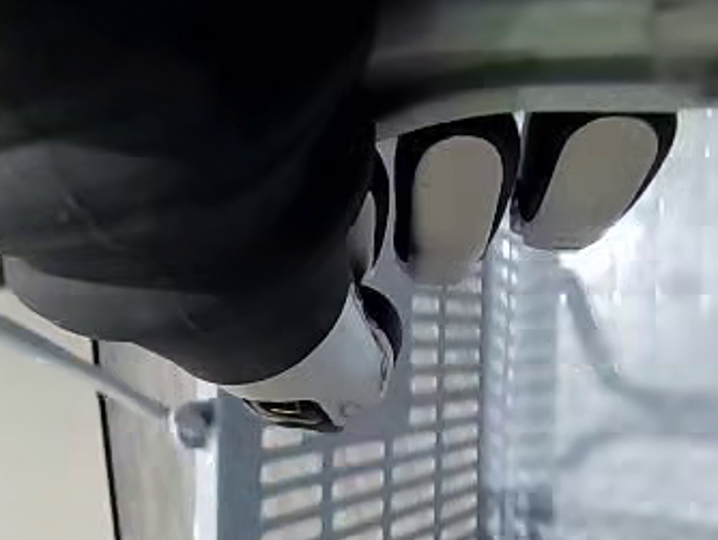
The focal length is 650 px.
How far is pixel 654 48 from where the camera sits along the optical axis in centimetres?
7.0

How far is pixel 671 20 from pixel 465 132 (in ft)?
0.086

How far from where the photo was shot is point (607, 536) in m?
0.310

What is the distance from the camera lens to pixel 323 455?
0.281m

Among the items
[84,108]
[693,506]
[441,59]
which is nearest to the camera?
[84,108]

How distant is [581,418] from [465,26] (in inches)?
11.54

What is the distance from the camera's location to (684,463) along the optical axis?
297 mm

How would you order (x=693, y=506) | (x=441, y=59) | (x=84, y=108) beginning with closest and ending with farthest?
(x=84, y=108) < (x=441, y=59) < (x=693, y=506)

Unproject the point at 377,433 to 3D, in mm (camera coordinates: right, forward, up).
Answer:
(9, 309, -79)

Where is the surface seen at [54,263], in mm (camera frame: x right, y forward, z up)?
(-31, 65, 1)

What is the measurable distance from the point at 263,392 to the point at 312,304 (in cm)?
2.2

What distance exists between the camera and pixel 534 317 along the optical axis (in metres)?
0.343

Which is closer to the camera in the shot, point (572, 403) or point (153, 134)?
point (153, 134)

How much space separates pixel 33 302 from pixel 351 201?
3.8 cm

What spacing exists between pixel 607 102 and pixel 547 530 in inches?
11.77

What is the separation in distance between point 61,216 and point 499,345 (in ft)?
1.047

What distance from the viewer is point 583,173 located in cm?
9.4

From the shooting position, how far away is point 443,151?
0.294 ft

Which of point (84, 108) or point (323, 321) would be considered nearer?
point (84, 108)

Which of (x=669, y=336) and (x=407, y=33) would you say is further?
(x=669, y=336)

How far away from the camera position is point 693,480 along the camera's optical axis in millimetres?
295

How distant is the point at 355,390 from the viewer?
10.5 centimetres

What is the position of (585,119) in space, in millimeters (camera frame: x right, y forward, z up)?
(29, 87, 19)
